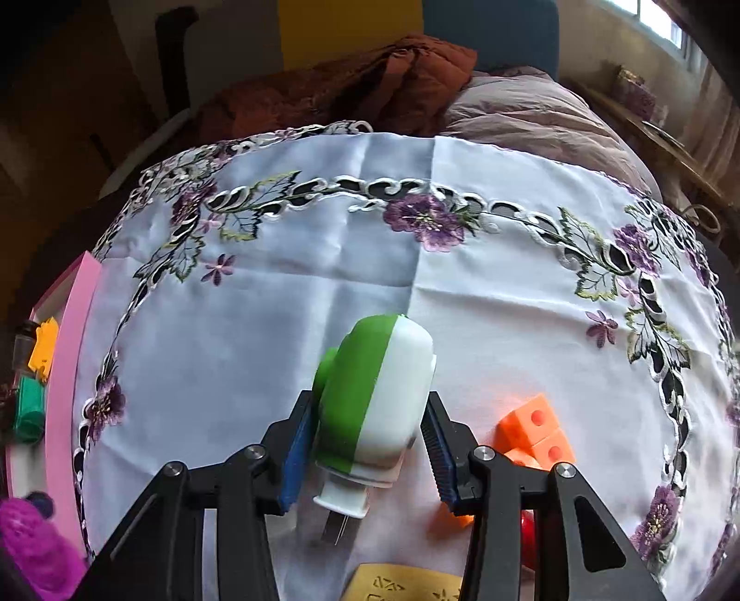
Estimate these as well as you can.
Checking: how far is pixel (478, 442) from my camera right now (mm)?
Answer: 120
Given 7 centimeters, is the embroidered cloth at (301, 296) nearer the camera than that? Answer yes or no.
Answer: no
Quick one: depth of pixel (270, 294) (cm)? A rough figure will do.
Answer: 17
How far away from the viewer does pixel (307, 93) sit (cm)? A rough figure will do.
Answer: 41
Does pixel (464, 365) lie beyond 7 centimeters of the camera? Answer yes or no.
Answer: yes
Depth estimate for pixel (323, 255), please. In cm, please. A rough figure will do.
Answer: 18
